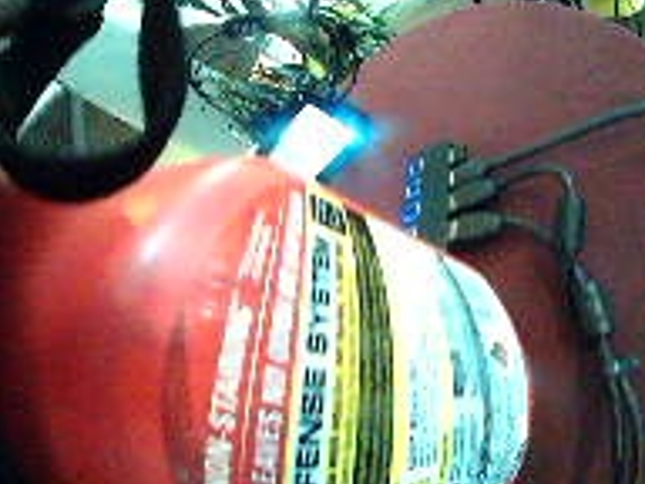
Please tell me the depth of the spot at pixel (475, 220) as seen from the camera. Give it in centimeters. A rough figure will do. Number only.
12
Please tell me the depth of the spot at pixel (522, 294) as seen from the camera. Give it in centimeters. A rough figure will do. Number only.
9
Please tell me the depth of the spot at pixel (555, 425) as seen from the camera. Give it in centimeters. A rough figure will do. Number only.
6
Please tell me the depth of the spot at pixel (555, 364) as seen from the camera. Give it in centimeters. A rough figure will do. Number only.
7
Please tell me the depth of the spot at pixel (569, 284) as seen from the camera. Give it in centimeters. A rough figure will do. Number only.
7
Please tell me the depth of the spot at pixel (539, 253) as seen from the camera. Give it in centimeters. A rough figure will do. Number only.
9
